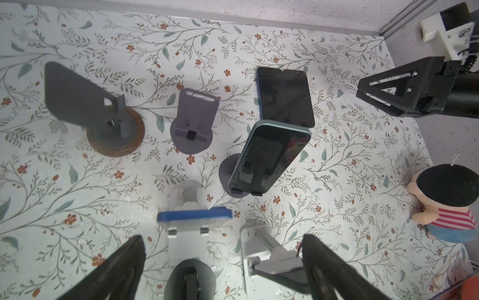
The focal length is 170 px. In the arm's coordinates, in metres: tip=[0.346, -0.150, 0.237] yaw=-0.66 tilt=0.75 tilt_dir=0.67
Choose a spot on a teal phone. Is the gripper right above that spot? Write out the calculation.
Teal phone: at (277, 141)
Where the gripper would land: (207, 225)
Gap right in the image ≈ 0.083 m
Gap up in the image ≈ 0.084 m
Image right, in the arm's axes = (cos(yaw), sin(yaw)) = (cos(-0.66), sin(-0.66)) = (0.790, -0.613)
Image up, in the arm's axes = (-sin(yaw), cos(yaw)) = (0.613, 0.790)
Move = gap right × image right + gap up × image up = 0.083 × (0.790, -0.613) + 0.084 × (0.613, 0.790) = (0.117, 0.015) m
Goal = tip + move = (0.346, -0.150) + (0.117, 0.015) = (0.463, -0.135) m
Length of the move = √(0.117² + 0.015²) = 0.118 m
Lined up (within 0.02 m)? 0.118 ≥ 0.02, so no
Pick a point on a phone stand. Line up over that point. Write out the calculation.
Phone stand: at (190, 129)
Where the gripper would land: (207, 225)
Gap right in the image ≈ -0.018 m
Gap up in the image ≈ 0.131 m
Image right, in the arm's axes = (cos(yaw), sin(yaw)) = (cos(-0.66), sin(-0.66)) = (0.790, -0.613)
Image up, in the arm's axes = (-sin(yaw), cos(yaw)) = (0.613, 0.790)
Move = gap right × image right + gap up × image up = -0.018 × (0.790, -0.613) + 0.131 × (0.613, 0.790) = (0.066, 0.115) m
Goal = tip + move = (0.346, -0.150) + (0.066, 0.115) = (0.412, -0.035) m
Length of the move = √(0.066² + 0.115²) = 0.133 m
Lined up before moving (within 0.02 m)? 0.133 ≥ 0.02, so no
